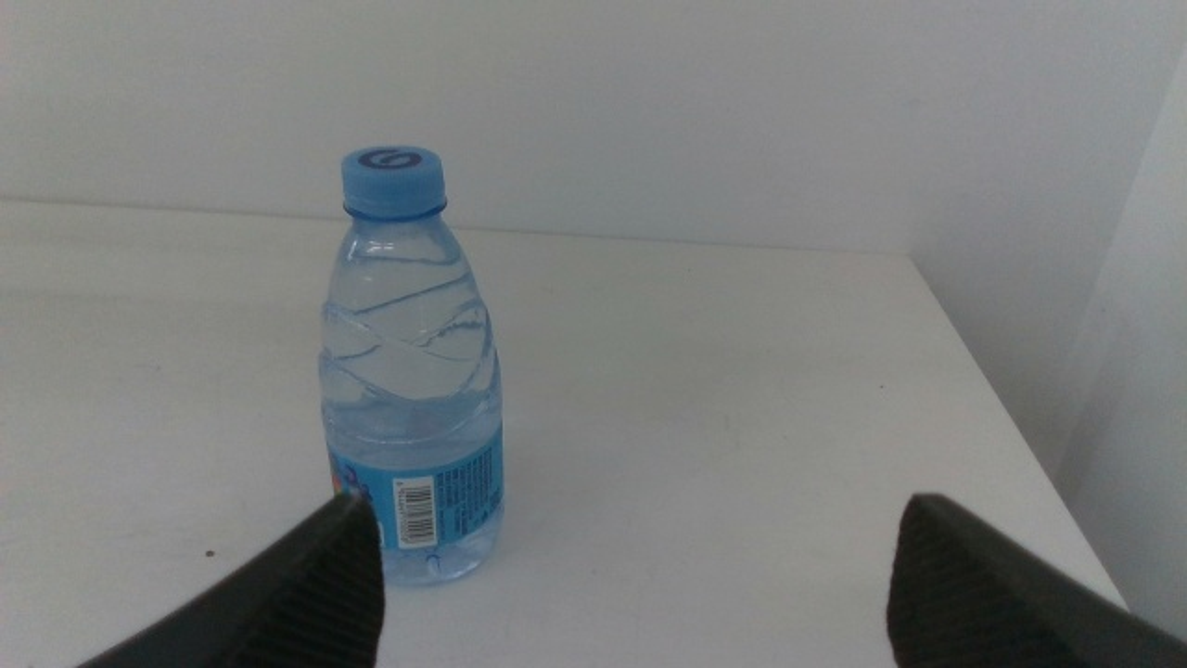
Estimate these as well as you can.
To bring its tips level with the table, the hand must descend 17.4 centimeters.
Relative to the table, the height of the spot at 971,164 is 7.9 centimeters.
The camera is 26.0 centimeters above the table.
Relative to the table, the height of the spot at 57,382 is 0.0 centimeters.
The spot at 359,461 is 6.6 centimeters above the table.
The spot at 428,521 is 4.3 centimeters above the table.
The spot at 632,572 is 0.0 centimeters above the table.
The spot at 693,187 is 4.5 centimeters above the table.
